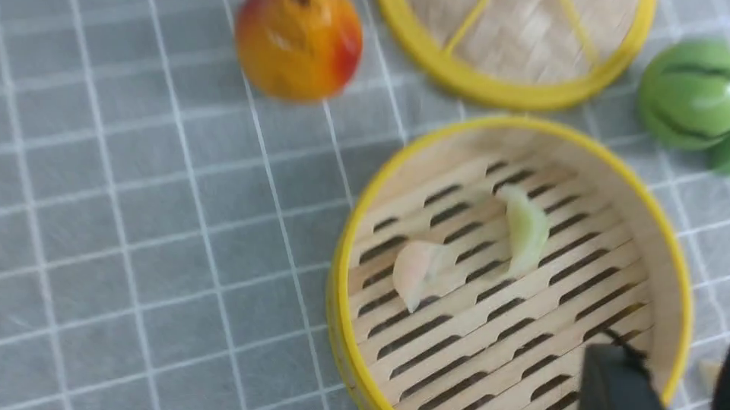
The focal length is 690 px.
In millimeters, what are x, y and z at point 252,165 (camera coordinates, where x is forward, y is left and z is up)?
(474, 76, 27)

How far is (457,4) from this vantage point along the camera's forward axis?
506mm

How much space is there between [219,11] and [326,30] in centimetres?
12.3

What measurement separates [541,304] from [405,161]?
129 millimetres

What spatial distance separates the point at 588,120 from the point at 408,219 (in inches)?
7.18

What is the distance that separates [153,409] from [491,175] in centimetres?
25.9

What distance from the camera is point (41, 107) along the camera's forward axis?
46.5 centimetres

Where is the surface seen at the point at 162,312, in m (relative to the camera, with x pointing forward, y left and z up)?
(0.439, 0.126, -0.068)

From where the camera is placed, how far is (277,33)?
0.415 metres

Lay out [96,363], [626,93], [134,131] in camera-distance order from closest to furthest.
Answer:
[96,363] < [134,131] < [626,93]

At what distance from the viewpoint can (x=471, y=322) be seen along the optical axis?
43.4cm

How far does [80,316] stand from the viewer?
432 millimetres

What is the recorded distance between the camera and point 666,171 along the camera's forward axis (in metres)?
0.528

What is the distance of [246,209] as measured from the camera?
0.465m

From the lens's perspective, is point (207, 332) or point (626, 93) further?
point (626, 93)

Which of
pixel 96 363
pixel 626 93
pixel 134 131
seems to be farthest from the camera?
pixel 626 93

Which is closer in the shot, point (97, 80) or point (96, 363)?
point (96, 363)

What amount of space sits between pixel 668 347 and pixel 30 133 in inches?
16.75

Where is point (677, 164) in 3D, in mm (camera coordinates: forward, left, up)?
(531, -247, 32)

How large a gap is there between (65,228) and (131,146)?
0.217 ft

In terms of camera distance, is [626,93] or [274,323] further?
[626,93]

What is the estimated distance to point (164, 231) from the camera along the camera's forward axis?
453 mm

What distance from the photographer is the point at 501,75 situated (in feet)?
1.644
